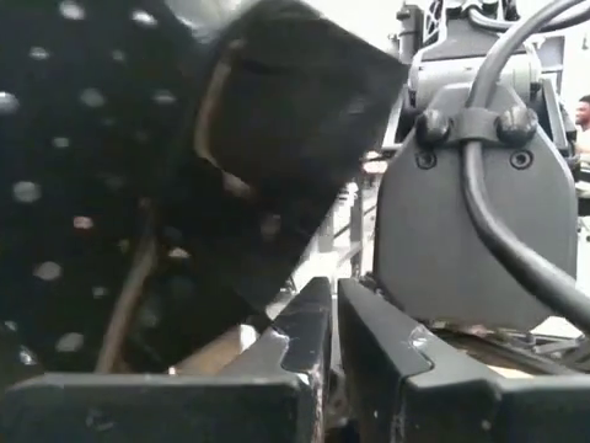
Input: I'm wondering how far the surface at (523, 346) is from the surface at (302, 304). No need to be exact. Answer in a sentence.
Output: The segment joining the surface at (302, 304) and the surface at (523, 346) has a length of 556 millimeters.
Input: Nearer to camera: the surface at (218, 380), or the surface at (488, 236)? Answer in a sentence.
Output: Weighing the surface at (218, 380) against the surface at (488, 236) for camera distance, the nearer is the surface at (218, 380).
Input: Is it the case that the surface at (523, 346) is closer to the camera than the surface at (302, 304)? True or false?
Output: false
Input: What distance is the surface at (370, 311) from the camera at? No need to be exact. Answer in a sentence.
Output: The z-distance from the camera to the surface at (370, 311) is 80 millimeters.
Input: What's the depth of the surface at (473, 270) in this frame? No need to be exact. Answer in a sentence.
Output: The range from the camera to the surface at (473, 270) is 120 millimeters.
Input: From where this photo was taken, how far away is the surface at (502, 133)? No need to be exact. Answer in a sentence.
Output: The image puts the surface at (502, 133) at a depth of 122 millimeters.
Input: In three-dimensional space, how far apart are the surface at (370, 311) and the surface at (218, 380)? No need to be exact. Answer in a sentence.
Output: Measured point to point, the surface at (370, 311) and the surface at (218, 380) are 51 millimeters apart.
